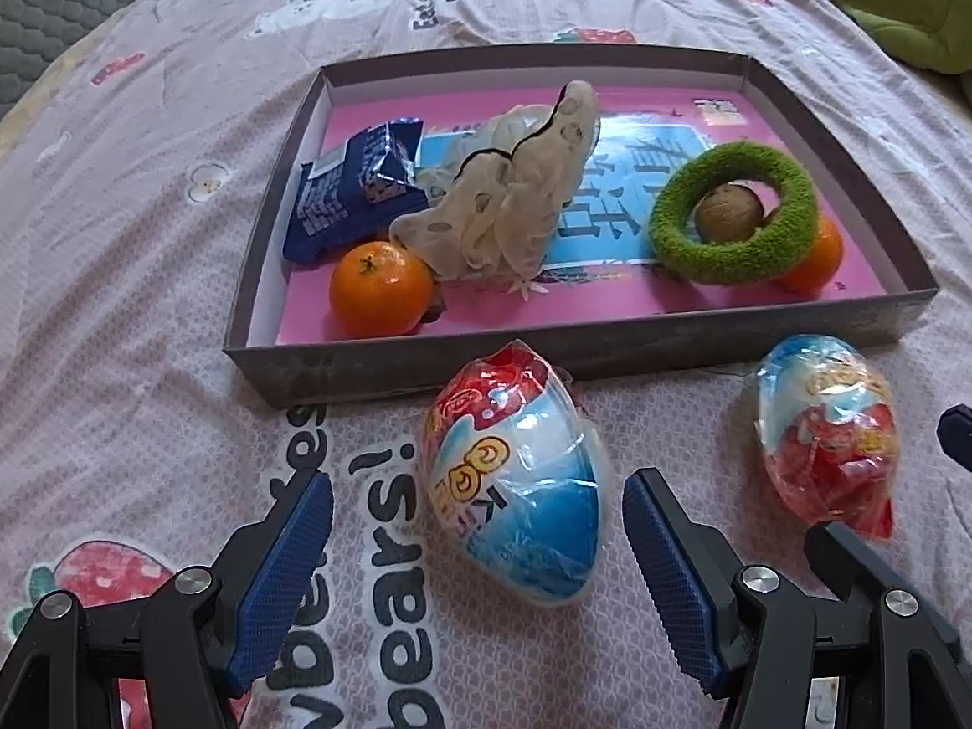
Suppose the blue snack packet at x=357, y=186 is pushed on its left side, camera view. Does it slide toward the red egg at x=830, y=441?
Yes.
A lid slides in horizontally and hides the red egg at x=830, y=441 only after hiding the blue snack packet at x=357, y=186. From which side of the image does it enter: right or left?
Left.
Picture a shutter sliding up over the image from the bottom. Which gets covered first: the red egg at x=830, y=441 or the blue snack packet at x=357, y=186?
The red egg.
